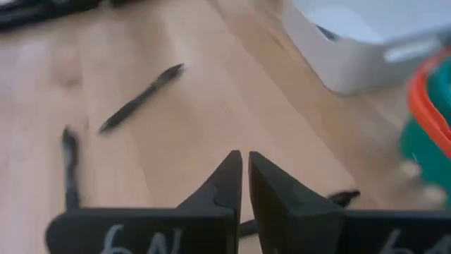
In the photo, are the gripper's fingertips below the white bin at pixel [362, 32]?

Yes.

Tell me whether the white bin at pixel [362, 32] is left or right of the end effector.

The answer is right.

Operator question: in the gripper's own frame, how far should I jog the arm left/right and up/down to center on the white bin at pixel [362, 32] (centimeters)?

Move the gripper 19.1 cm right and 6.7 cm up.

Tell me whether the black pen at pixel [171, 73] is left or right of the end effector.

The answer is left.

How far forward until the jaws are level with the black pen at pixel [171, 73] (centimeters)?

Something like 22.1 cm.

